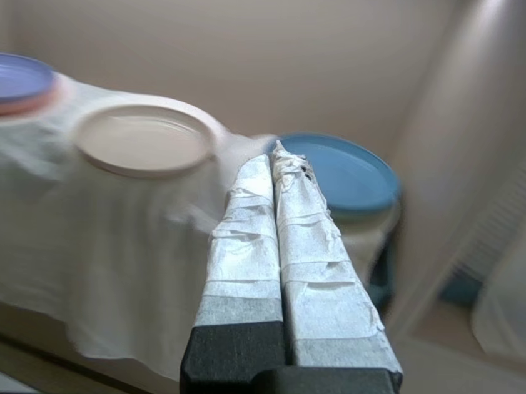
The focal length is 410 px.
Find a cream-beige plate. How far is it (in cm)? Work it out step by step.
Position in the image: (146, 142)
Edges: (74, 141), (214, 141)
Size in the image = 214 - 74 = 140 px
Actual size ≈ 20.0 cm
Depth = focal length × actual size / size in the image = 410 × 20.0 / 140 = 58.6 cm
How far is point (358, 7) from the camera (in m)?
0.637
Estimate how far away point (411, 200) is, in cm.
53.7
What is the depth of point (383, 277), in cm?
50.4
